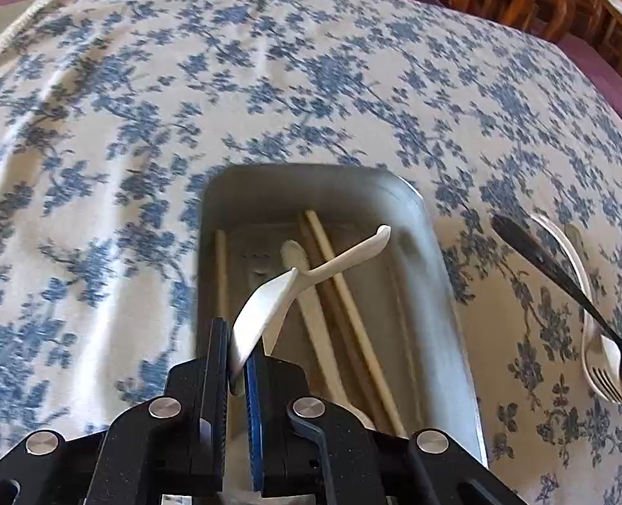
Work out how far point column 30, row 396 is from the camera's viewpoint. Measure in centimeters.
16.3cm
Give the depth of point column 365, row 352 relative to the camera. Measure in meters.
0.208m
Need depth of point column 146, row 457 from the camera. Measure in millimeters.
61mm
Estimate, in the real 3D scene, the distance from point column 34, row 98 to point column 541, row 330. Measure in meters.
0.474m
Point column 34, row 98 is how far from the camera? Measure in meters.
0.288m
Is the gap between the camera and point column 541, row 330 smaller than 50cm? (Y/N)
Y
